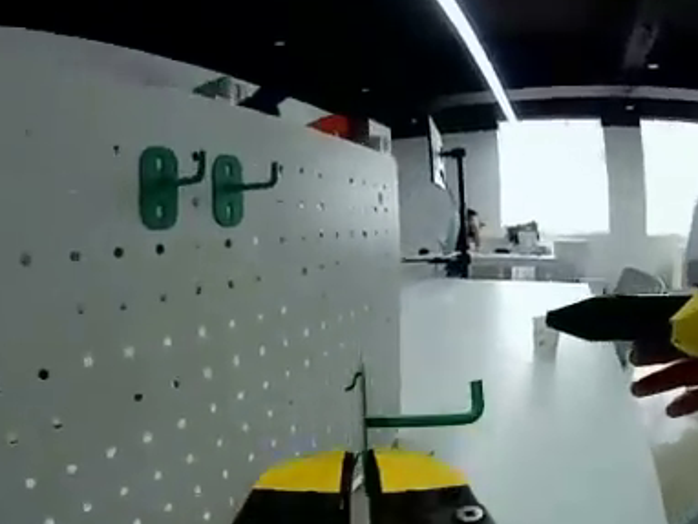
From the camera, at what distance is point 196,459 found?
207mm

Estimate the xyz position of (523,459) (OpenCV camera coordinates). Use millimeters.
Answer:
(220, 248, 405)

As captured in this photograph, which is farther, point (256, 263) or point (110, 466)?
point (256, 263)

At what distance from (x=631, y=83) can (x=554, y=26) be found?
178.8 centimetres

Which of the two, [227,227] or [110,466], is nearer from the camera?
[110,466]

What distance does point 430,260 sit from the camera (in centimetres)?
219.1

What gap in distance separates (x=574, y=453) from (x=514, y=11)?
356.6cm

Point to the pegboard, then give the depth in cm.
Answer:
[37, 371], 12.7 cm

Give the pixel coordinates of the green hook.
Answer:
(421, 420)

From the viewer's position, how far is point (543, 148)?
192.92 inches

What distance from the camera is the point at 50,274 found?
0.14 metres

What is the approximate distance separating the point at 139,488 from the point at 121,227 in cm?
14.6

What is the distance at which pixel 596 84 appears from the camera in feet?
12.42

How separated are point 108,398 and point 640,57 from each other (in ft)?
16.07

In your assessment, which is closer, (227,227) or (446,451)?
(227,227)

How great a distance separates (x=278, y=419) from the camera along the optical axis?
0.28 meters

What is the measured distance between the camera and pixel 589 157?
4643mm

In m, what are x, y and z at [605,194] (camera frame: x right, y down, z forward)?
(3.658, -0.982, 4.578)

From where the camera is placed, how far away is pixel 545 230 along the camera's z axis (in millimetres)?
4944
